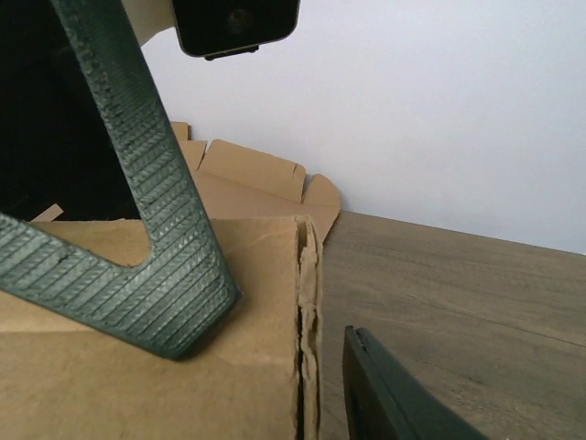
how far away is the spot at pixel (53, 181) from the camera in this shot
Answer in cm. 11.4 centimeters
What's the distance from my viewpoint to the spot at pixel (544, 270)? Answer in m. 0.384 meters
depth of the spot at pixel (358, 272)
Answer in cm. 38.7 centimeters
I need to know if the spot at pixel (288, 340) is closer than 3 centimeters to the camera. No
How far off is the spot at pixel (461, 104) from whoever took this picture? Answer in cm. 43.6 centimeters
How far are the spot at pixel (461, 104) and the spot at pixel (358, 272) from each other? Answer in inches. 9.7 inches
